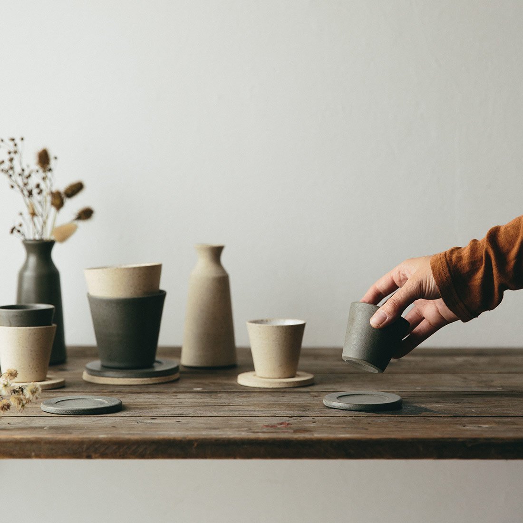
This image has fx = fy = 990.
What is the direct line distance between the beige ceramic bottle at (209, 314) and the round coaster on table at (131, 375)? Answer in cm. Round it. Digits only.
17
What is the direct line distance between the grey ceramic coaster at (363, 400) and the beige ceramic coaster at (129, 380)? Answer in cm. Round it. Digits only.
33
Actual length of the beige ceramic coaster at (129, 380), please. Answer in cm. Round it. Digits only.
13
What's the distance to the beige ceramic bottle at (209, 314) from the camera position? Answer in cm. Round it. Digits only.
147
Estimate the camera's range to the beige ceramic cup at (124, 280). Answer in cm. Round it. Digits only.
136
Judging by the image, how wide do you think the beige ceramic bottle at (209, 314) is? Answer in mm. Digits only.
67
